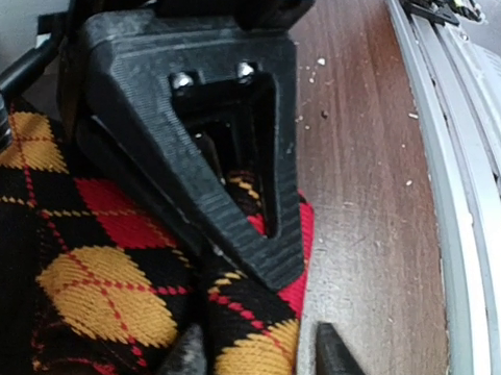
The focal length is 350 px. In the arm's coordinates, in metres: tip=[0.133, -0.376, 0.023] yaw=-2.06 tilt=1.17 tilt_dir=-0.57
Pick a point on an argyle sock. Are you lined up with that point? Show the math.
Argyle sock: at (60, 274)
Going straight down, the gripper lands at: (262, 337)
Offset right in the image ≈ -0.064 m
Offset up in the image ≈ 0.012 m
Image right, in the arm's axes = (cos(yaw), sin(yaw)) = (cos(-2.06), sin(-2.06)) = (-0.470, -0.883)
Image up, in the arm's axes = (-sin(yaw), cos(yaw)) = (0.883, -0.470)
Move = offset right × image right + offset up × image up = -0.064 × (-0.470, -0.883) + 0.012 × (0.883, -0.470) = (0.041, 0.051) m
Goal = tip + move = (0.133, -0.376) + (0.041, 0.051) = (0.174, -0.325) m
Length of the move = √(0.041² + 0.051²) = 0.065 m
Lined up (within 0.02 m)? 0.065 ≥ 0.02, so no
